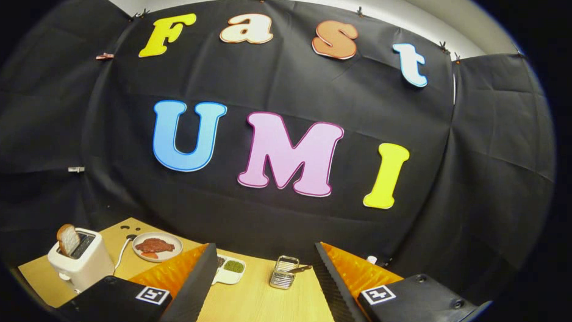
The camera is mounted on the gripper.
The distance between the lens and point (x=138, y=186) is 73.5 centimeters.
The distance separating the wooden table at pixel (x=252, y=312) and point (x=357, y=183) is roughly 61.7 centimeters.
The picture puts point (x=265, y=254) at a depth of 73.8 centimeters.
In camera coordinates, point (x=374, y=225) has a depth of 73.7 centimeters.
Point (x=390, y=67) sits 70.2 centimeters from the camera.
In this photo, of the wooden table at pixel (x=252, y=312) and the small white tray at pixel (x=230, y=270), the more distant one is the small white tray.
The vector from the small white tray at pixel (x=230, y=270) to point (x=221, y=255) has a length of 9.3 centimeters.
The picture puts point (x=318, y=226) at a depth of 73.4 centimeters.
